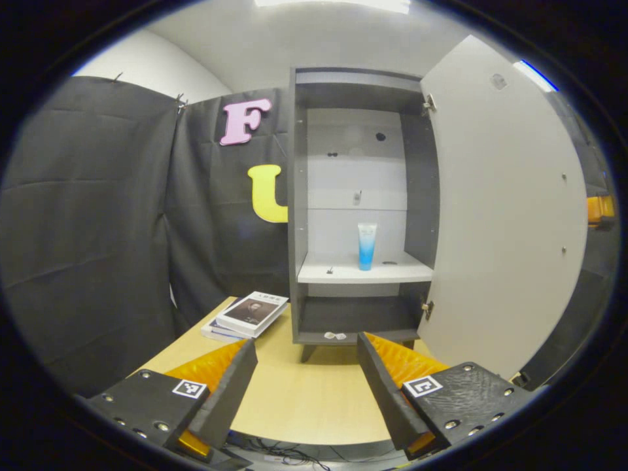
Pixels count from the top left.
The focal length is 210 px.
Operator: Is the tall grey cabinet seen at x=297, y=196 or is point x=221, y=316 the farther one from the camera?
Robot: Point x=221, y=316.
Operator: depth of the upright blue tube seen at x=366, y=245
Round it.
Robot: Roughly 50 cm.
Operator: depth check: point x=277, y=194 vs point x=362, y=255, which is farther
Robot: Point x=277, y=194.
